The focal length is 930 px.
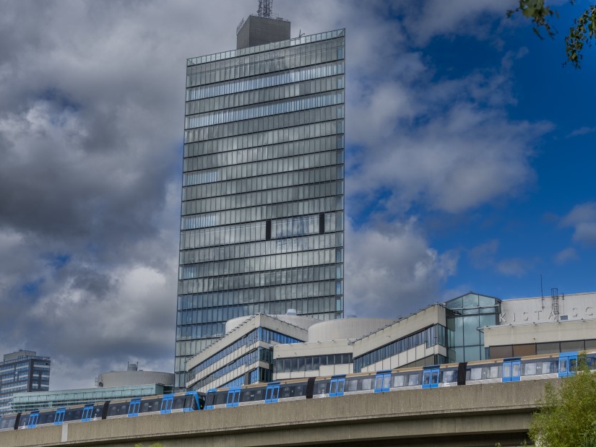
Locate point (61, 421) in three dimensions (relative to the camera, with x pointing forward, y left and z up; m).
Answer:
(73.36, 18.47, -15.47)

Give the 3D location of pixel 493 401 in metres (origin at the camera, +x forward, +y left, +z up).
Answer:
(45.67, -9.73, -8.83)

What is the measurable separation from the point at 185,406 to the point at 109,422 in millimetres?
9729

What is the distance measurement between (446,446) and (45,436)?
90.5ft

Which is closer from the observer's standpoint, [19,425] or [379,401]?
[379,401]

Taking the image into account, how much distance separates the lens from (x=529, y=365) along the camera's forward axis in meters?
56.7

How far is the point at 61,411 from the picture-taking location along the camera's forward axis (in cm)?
7301

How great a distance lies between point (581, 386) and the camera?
37277 mm

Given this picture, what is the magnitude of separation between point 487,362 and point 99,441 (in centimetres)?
2498

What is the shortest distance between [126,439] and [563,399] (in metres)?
29.7

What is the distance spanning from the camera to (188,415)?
5526 cm

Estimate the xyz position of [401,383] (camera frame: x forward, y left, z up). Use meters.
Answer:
(59.46, -6.65, -10.28)

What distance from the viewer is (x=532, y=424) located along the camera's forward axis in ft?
126

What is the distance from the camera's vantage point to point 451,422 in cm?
4756

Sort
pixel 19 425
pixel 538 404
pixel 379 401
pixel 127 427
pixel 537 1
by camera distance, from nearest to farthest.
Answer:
pixel 537 1, pixel 538 404, pixel 379 401, pixel 127 427, pixel 19 425

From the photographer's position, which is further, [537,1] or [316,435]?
[316,435]

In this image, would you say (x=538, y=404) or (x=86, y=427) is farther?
(x=86, y=427)

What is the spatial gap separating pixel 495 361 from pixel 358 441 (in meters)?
12.5

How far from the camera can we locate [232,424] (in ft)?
174

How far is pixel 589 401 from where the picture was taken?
36694 mm

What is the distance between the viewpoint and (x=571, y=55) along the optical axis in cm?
1529

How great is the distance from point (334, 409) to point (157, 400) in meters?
23.7

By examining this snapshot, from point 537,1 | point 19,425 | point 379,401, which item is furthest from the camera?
point 19,425
